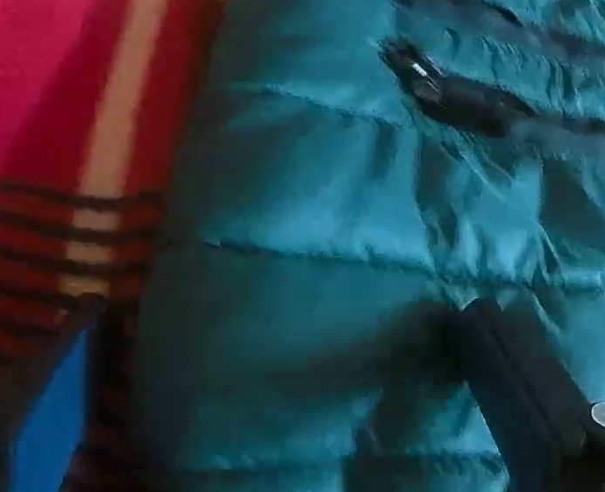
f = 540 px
[request] Looking at this photo, is the spot at pixel (378, 452) or the spot at pixel (40, 2) farther from where the picture was taken?
[reply] The spot at pixel (40, 2).
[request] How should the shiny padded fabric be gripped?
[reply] Gently, without snagging the zipper.
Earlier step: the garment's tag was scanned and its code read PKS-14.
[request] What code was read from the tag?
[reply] The code read from the tag was PKS-14.
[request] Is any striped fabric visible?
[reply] Yes, there is striped fabric on the left side.
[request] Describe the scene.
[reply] A teal quilted garment with a dark zipper fills most of the view, lying beside a red, striped fabric with tan and dark bands. Dark gripper fingers reach in from the bottom, and the one on the left has a blue surface.
